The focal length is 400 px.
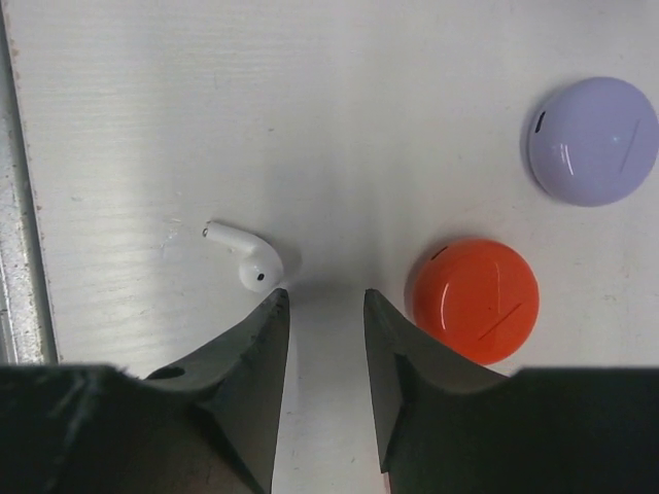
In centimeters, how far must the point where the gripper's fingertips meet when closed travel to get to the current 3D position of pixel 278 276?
2.0

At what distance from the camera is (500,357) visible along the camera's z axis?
0.150 meters

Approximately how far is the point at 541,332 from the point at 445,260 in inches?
2.52

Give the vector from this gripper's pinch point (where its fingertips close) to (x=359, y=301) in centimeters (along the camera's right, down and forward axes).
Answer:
(1.3, 0.3, 0.9)

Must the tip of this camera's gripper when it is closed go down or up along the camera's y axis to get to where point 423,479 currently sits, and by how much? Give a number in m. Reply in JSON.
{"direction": "down", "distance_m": 0.021}

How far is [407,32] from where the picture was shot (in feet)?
0.493

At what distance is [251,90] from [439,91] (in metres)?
0.071

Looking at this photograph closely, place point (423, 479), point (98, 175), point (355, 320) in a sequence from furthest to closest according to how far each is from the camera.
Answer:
point (355, 320)
point (98, 175)
point (423, 479)

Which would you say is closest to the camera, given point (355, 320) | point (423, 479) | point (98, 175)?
point (423, 479)

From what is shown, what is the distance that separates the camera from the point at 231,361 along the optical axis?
8.2 centimetres

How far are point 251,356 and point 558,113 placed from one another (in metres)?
0.140

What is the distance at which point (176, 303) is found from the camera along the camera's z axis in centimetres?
14.7

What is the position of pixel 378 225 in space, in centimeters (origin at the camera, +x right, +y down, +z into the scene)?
(1.8, -0.9, 15.6)

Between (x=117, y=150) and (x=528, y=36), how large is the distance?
0.162 meters

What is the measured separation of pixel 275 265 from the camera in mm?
150

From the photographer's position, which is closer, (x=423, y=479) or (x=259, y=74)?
(x=423, y=479)

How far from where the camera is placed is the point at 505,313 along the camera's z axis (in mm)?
148

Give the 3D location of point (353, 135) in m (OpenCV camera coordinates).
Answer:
(0.009, -0.043, 0.151)

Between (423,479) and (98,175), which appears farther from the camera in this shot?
(98,175)

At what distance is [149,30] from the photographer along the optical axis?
13.5 cm

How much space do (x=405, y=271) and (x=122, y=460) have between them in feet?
0.438

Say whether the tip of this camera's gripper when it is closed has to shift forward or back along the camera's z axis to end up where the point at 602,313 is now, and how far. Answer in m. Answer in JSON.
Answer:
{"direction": "forward", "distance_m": 0.029}

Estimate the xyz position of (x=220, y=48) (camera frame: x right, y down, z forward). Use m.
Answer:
(-0.039, -0.071, 0.140)

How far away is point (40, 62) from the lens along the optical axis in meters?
0.131

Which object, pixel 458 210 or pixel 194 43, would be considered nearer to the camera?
pixel 194 43

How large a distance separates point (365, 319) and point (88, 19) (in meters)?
0.138

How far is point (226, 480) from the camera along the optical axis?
2.71 inches
